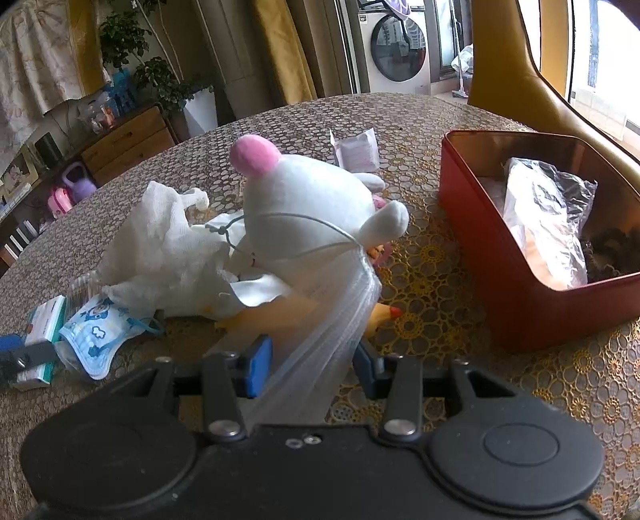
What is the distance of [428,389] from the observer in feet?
0.294

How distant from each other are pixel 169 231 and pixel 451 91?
235.8 cm

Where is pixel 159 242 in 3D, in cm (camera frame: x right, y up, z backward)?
(-11.8, 2.3, -20.5)

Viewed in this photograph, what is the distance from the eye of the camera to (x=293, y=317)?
14.9 cm

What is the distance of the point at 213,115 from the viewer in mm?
1443

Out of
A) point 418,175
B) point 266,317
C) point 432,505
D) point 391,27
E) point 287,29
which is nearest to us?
point 432,505

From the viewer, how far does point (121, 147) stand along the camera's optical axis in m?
1.197

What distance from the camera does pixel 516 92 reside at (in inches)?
18.26

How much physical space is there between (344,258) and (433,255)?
0.093 m

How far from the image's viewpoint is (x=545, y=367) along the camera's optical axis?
0.444 feet

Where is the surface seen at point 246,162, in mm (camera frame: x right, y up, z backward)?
(-39, 63, -159)

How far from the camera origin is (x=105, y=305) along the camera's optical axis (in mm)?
218

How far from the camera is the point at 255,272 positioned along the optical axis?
0.173 meters

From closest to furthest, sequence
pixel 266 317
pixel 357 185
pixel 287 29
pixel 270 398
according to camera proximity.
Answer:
pixel 270 398
pixel 266 317
pixel 357 185
pixel 287 29

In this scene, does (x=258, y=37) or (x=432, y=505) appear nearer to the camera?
(x=432, y=505)

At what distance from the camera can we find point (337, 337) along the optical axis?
0.137 m

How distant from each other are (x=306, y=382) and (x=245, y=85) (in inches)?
64.43

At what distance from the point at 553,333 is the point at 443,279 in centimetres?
8.8

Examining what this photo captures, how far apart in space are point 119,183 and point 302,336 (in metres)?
0.544

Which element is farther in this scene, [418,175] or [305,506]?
[418,175]

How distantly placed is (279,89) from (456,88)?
4.702ft

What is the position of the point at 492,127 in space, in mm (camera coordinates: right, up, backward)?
(254, 208, -333)

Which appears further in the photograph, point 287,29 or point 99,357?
point 287,29
